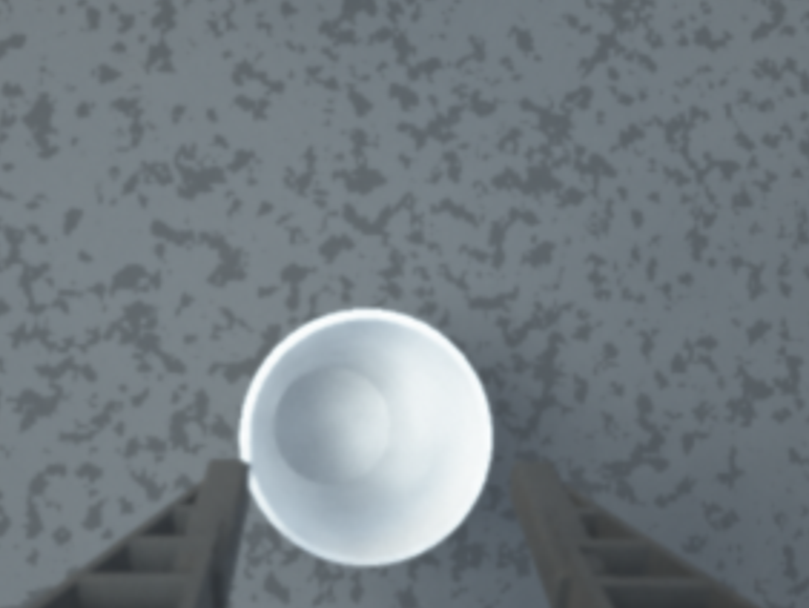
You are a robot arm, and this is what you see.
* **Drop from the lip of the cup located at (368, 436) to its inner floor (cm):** 5.7 centimetres
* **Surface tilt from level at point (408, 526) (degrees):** 86 degrees
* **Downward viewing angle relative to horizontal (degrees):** 76 degrees
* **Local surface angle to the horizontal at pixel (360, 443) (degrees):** 0 degrees
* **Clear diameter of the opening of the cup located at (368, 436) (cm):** 4.5 centimetres
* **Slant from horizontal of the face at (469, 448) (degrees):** 87 degrees
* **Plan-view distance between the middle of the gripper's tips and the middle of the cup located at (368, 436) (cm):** 0.6 centimetres
